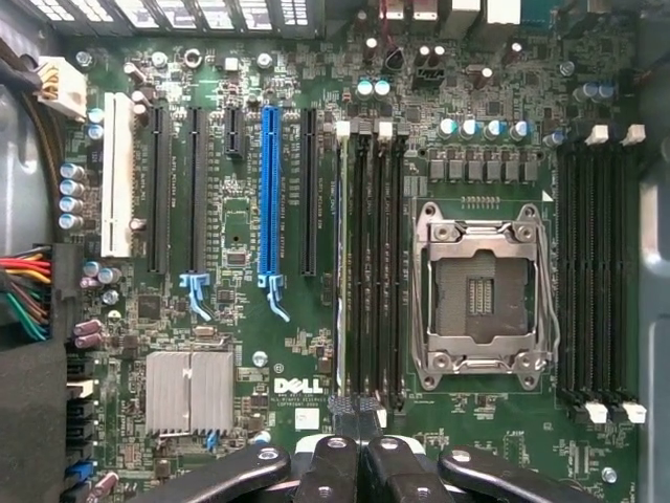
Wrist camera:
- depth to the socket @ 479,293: 22.6 centimetres.
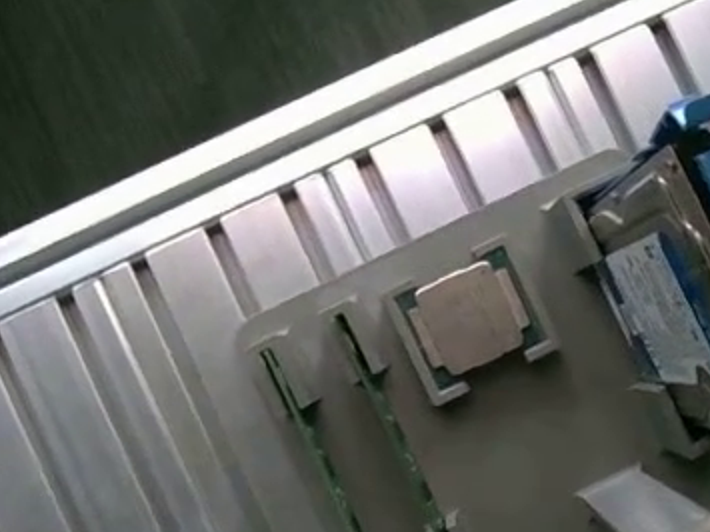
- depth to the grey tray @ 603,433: 35.8 centimetres.
